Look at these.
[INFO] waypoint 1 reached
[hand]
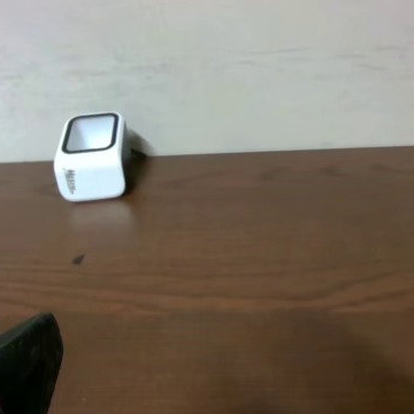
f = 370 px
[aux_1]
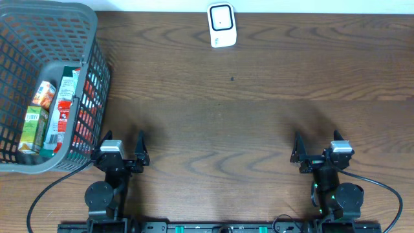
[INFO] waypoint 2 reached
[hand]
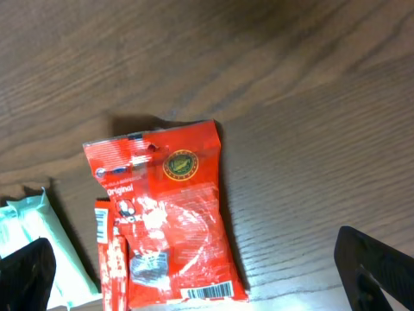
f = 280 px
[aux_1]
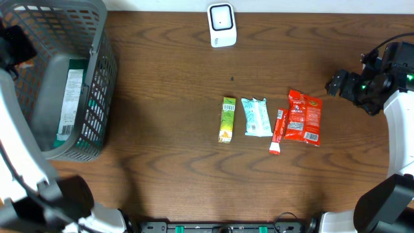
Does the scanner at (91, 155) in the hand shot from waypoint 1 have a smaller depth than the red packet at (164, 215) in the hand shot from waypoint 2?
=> Nope.
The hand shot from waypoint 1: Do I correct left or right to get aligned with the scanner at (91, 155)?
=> Left.
